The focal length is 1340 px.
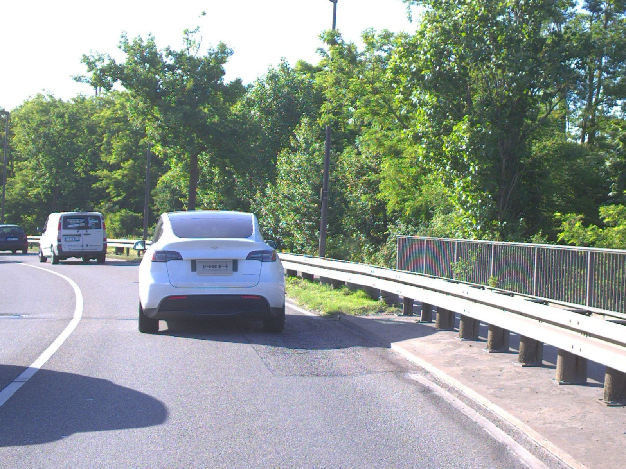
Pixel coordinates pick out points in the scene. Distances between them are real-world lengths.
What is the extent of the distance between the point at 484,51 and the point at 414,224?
10816 millimetres

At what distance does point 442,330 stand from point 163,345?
350cm

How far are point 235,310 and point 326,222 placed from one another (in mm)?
36267

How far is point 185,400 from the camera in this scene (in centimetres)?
1097

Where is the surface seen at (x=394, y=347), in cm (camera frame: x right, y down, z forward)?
(95, 130, 1548)

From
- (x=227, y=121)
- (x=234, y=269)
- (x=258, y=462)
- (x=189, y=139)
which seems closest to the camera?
(x=258, y=462)

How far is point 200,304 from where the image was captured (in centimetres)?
1641

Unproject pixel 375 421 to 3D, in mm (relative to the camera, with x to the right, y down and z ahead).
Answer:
(462, 1383, 9980)

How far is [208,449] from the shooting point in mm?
8600

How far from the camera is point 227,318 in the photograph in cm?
1648

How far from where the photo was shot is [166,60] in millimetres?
47310

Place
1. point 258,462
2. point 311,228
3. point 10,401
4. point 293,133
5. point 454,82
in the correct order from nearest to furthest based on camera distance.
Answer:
point 258,462 → point 10,401 → point 454,82 → point 311,228 → point 293,133

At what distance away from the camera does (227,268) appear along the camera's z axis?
53.9 ft

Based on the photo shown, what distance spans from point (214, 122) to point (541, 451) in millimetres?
36273

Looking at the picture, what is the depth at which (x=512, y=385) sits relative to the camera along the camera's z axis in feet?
37.2

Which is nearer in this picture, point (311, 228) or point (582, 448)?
point (582, 448)

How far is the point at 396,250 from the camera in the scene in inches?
1402

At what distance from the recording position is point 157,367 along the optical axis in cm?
1339

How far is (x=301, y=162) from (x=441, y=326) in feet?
118

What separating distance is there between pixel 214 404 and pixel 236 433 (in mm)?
1524

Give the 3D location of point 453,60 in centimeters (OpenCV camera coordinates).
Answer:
(273, -336, 2605)

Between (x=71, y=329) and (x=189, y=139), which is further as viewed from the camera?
(x=189, y=139)
